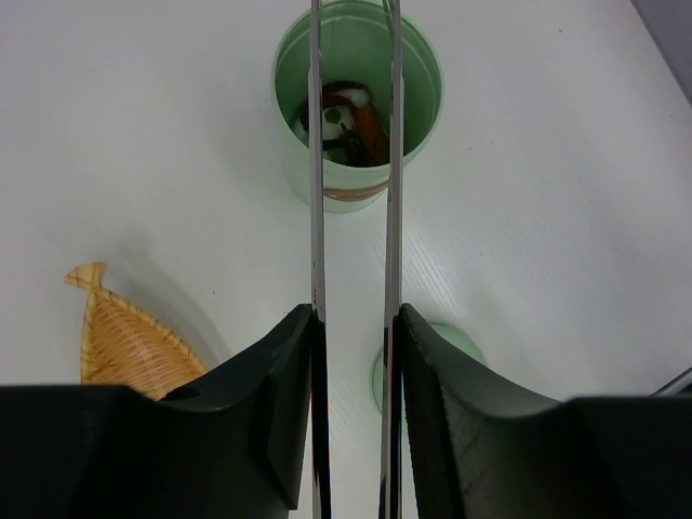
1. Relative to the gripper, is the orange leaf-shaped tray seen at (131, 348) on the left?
Yes.
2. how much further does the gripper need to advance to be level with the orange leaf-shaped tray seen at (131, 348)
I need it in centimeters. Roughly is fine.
9
